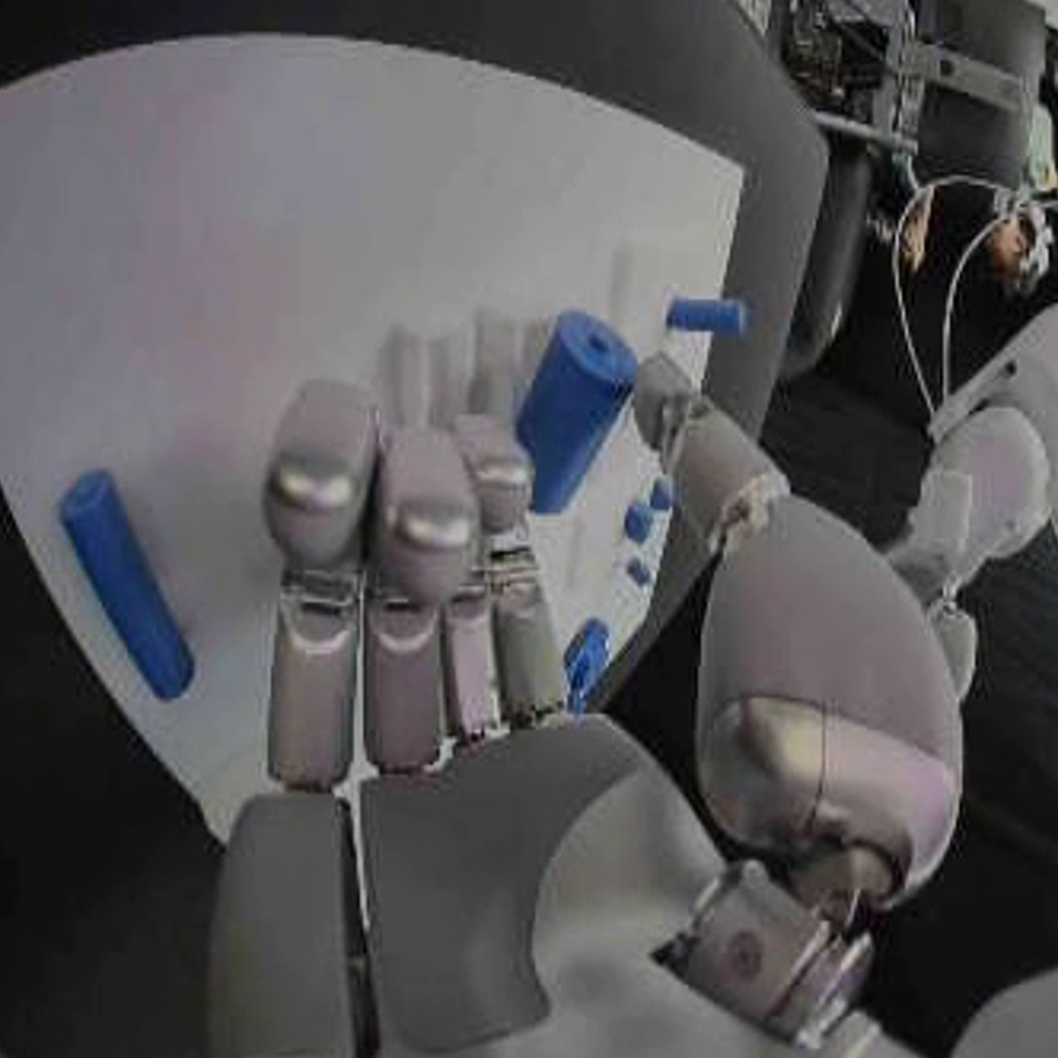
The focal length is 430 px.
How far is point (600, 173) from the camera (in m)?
0.175
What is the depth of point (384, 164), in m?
0.104
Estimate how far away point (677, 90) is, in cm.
19.7
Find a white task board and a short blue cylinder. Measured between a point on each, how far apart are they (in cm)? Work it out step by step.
White task board: pixel (269, 234), depth ≈ 8.7 cm
Short blue cylinder: pixel (584, 380), depth ≈ 15.5 cm
Gap in the image plane ≈ 8.5 cm
Depth gap = 15.5 − 8.7 = 6.8 cm
Total distance = √(gap in the image plane² + depth gap²) = √(8.5² + 6.8²) = 10.9 cm
